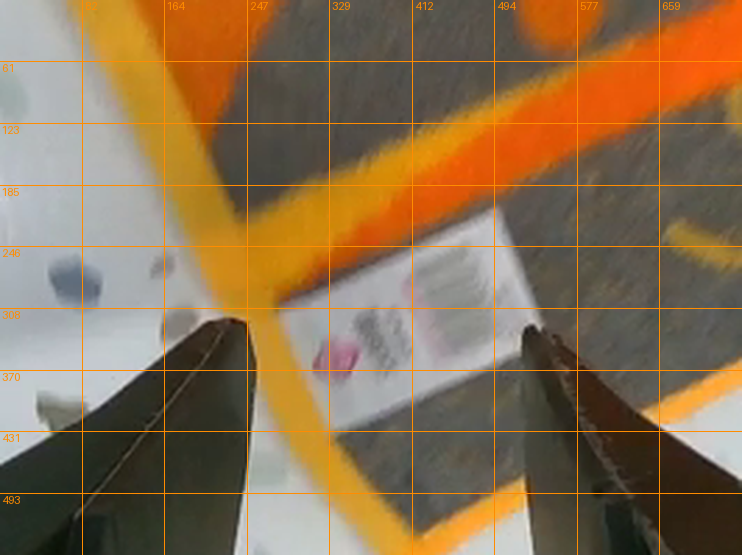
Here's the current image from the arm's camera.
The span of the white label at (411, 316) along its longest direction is 0.047 metres.
